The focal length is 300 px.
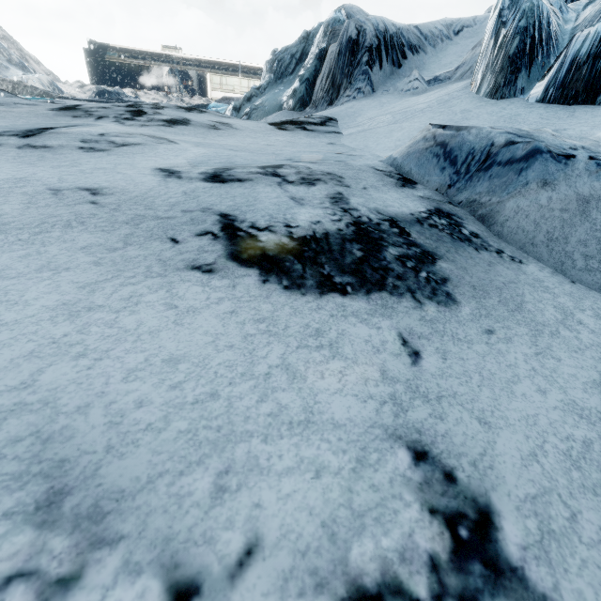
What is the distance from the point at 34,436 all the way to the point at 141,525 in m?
0.32

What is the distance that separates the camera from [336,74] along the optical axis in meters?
9.77

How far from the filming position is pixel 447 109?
5660mm

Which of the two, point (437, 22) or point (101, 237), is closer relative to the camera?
point (101, 237)

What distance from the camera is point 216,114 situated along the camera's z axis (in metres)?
7.16

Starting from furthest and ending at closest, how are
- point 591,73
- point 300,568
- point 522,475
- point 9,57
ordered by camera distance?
point 9,57 > point 591,73 > point 522,475 > point 300,568

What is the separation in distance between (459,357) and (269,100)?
1440 centimetres

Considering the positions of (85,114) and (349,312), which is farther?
(85,114)

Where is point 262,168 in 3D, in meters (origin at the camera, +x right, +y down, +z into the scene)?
(-0.31, -1.09, 2.49)

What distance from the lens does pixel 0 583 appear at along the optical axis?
1.51 ft

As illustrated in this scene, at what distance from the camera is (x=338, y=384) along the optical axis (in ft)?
2.94

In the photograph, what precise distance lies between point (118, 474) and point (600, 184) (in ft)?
10.6

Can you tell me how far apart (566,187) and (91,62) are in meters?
51.3

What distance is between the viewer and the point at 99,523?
1.77 ft

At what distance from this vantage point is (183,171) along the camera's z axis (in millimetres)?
2365

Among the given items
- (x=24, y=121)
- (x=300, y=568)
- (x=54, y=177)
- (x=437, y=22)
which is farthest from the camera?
(x=437, y=22)

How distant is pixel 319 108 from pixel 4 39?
3996 centimetres

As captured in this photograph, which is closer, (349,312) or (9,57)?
(349,312)

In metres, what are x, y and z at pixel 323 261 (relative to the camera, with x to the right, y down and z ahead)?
(0.11, -0.18, 1.42)

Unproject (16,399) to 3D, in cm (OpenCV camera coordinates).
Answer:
(-67, 23, 71)

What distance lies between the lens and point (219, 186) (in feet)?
6.82

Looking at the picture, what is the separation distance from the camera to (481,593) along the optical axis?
0.56m

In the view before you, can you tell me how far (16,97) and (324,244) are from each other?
15.0 m
